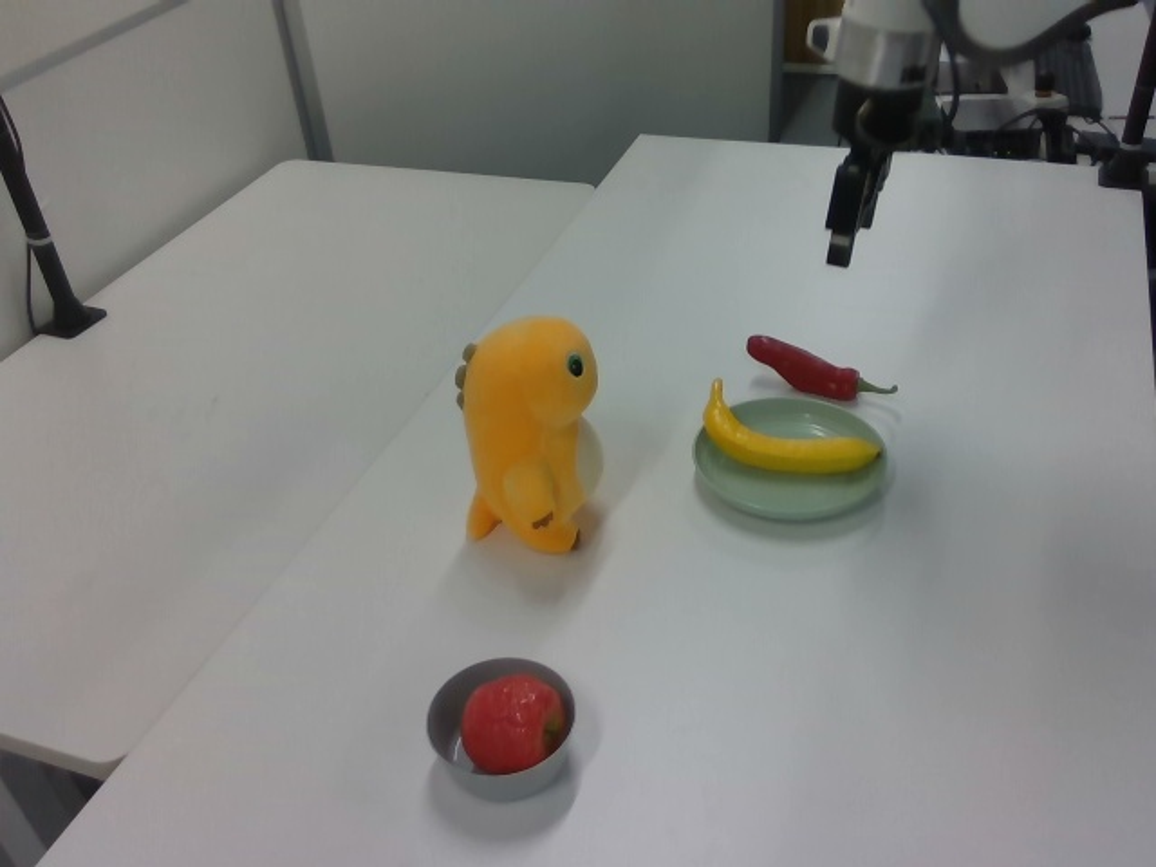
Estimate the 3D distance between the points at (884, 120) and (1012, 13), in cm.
17.9
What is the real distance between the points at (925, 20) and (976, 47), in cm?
10.3
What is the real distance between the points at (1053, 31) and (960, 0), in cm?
7.1
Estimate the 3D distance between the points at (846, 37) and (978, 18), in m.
0.156
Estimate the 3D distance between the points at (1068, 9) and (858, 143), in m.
0.221
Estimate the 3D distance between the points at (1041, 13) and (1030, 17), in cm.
0.7
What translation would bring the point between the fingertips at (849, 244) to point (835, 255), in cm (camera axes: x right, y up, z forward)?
-2.5, -1.8, -4.7
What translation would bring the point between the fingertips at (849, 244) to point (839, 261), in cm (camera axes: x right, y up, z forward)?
-2.2, -2.3, -4.8
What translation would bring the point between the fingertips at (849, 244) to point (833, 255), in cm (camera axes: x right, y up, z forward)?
-2.7, -1.8, -4.9
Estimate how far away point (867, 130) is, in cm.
97.1
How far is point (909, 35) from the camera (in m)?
0.912
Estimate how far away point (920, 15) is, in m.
0.906
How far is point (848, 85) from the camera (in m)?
0.980
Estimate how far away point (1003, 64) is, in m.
0.835
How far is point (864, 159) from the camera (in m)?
0.986
